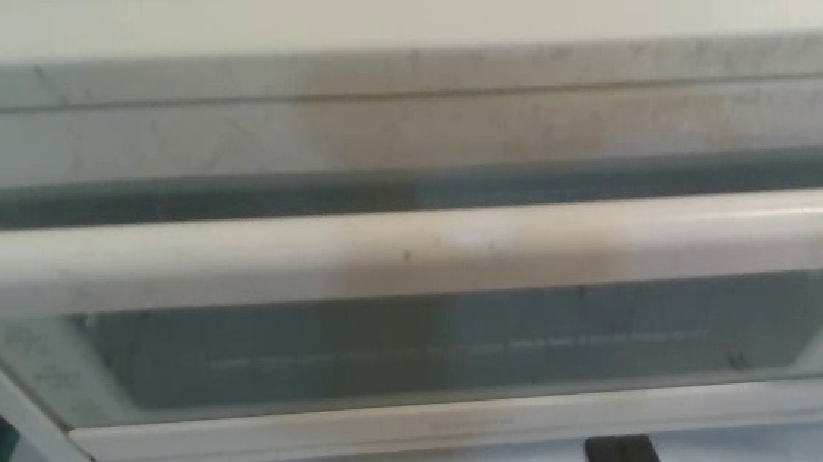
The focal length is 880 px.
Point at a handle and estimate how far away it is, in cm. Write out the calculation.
Position in the image: (464, 247)
Edges: (459, 210), (464, 291)
Size in the image = sqrt((464 - 459)^2 + (291 - 210)^2) = 81 px
Real size ≈ 2.2 cm
Depth = focal length * real size / size in the image = 880 * 2.2 / 81 = 23.9 cm
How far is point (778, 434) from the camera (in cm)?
51.5
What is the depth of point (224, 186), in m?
0.27
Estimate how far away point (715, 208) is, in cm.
23.4
